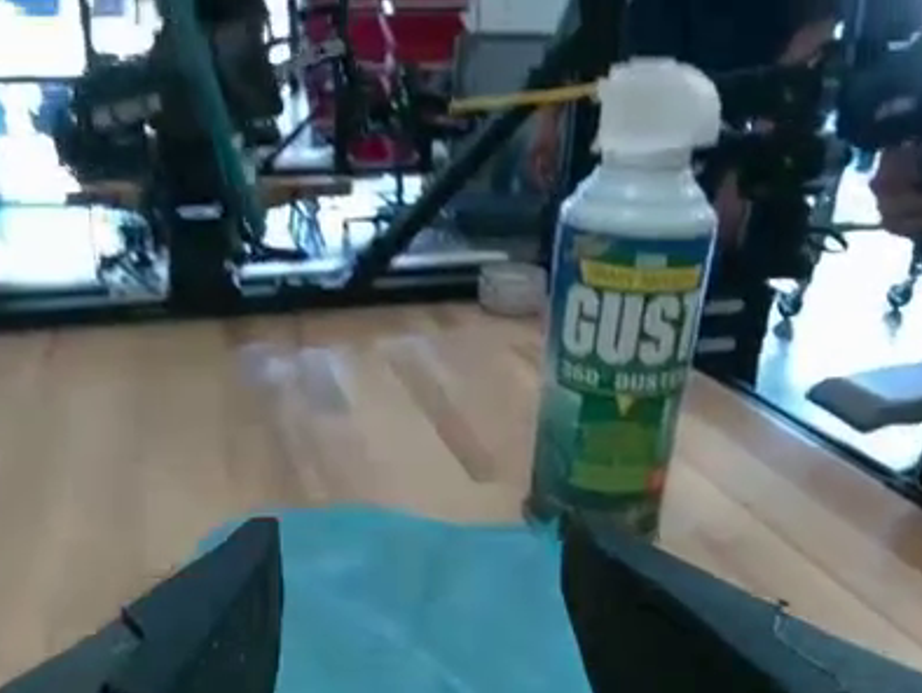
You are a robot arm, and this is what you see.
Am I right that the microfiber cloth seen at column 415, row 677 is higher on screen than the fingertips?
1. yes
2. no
2
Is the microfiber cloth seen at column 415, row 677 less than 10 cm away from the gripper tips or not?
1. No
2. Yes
1
